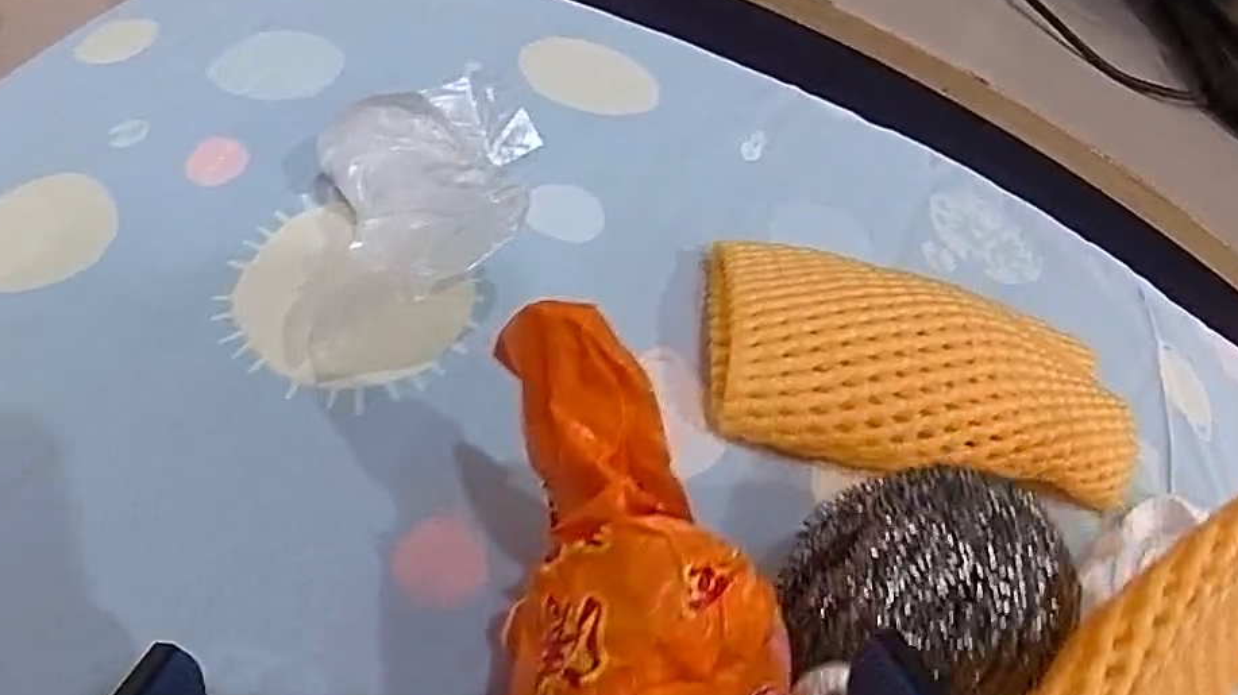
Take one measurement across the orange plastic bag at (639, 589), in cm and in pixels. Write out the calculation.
Actual size ≈ 3.9 cm
Opposite edges: (515, 599), (765, 579)
Size in pixels = √((765 − 515)² + (599 − 579)²) = 251 px
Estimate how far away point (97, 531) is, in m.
0.156
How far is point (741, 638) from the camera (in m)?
0.120
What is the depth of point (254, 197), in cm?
22.2
